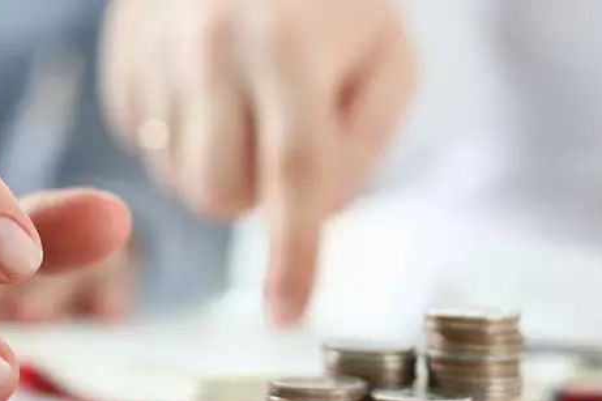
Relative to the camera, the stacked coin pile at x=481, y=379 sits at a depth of 44 centimetres.
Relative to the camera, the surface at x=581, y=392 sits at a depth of 58 centimetres.
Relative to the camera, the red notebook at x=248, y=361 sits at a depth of 56 centimetres.
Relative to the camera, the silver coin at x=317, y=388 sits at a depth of 42 centimetres.
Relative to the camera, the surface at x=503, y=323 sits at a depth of 45 centimetres.
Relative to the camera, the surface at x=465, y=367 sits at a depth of 44 centimetres.
